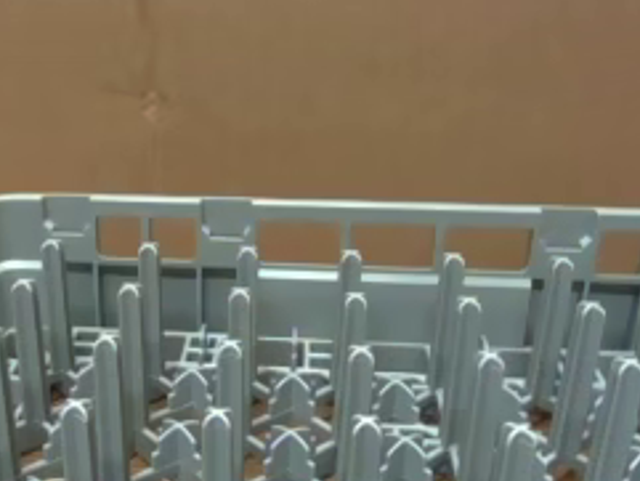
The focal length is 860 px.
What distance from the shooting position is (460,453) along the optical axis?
0.417 meters

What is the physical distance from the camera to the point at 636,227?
1.607 feet

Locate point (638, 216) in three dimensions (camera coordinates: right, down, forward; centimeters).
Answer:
(16.4, -1.1, 48.9)

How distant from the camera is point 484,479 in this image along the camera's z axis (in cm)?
39.2

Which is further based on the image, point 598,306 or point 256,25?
point 256,25

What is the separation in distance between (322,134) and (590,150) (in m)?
0.169

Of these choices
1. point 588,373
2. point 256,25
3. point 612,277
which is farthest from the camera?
point 256,25

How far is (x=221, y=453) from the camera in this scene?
1.101 feet

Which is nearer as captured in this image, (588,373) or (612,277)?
(588,373)

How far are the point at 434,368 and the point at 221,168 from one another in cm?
20.9

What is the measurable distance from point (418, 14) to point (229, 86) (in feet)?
0.412

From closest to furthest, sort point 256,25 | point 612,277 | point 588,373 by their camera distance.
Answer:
point 588,373 → point 612,277 → point 256,25

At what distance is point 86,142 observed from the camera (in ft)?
1.945

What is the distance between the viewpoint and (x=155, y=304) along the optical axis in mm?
492

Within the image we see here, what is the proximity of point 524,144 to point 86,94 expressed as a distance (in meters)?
0.290

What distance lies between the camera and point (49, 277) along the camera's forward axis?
0.484 meters

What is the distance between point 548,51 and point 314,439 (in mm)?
289

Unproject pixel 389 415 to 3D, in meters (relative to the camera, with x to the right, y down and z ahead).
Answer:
(0.035, 0.092, 0.459)

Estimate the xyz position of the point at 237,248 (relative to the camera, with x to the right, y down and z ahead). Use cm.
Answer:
(-4.9, 0.5, 49.7)

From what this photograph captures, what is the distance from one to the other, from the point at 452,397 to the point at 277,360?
0.336ft

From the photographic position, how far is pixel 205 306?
50.6 centimetres

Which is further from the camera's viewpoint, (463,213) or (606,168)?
(606,168)

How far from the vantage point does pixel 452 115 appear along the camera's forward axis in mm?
582
